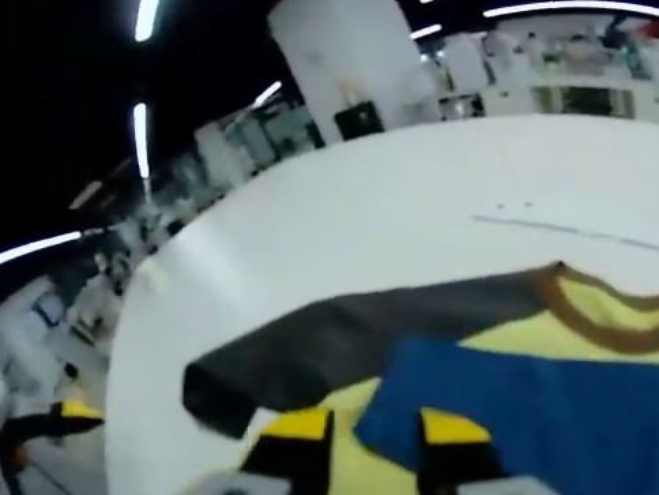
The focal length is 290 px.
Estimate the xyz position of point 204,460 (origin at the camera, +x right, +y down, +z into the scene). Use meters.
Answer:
(-0.118, 0.178, 0.182)

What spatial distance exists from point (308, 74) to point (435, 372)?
3173mm

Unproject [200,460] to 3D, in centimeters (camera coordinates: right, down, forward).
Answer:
(-12.3, 18.0, 18.3)

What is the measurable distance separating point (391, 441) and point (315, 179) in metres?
0.807

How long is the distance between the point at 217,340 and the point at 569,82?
2.419 m

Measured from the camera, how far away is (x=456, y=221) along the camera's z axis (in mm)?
318

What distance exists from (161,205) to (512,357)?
19.301ft

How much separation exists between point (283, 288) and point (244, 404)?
174 mm

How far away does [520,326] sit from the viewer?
0.159 meters

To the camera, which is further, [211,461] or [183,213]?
[183,213]

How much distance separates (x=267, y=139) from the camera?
559.8cm

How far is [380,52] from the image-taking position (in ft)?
7.417

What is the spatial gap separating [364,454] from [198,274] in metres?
0.581

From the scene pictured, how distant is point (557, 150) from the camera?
372mm

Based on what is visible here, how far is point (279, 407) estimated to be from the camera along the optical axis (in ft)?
0.666

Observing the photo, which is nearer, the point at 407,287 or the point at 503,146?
the point at 407,287

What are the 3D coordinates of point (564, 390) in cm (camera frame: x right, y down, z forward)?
(13.1, 7.9, 10.5)

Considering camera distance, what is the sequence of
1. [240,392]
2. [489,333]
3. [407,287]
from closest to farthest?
[489,333] < [240,392] < [407,287]

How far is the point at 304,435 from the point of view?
7.6 cm

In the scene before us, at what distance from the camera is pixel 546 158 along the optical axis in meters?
0.361

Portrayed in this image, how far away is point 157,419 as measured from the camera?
0.831 feet

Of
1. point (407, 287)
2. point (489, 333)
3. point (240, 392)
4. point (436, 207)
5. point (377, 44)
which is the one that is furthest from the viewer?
point (377, 44)

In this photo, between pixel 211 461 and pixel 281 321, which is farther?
pixel 281 321
